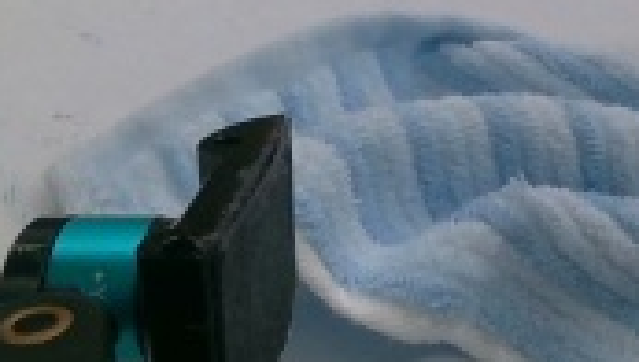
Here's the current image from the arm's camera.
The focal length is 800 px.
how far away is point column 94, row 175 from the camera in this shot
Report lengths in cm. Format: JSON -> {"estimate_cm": 18.5}
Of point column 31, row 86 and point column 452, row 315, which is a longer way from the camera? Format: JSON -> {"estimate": "point column 31, row 86"}
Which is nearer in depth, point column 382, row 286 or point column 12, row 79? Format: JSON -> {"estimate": "point column 382, row 286"}
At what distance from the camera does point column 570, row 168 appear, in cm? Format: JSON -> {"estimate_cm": 19.3}
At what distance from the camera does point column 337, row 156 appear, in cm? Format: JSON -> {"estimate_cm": 18.5}
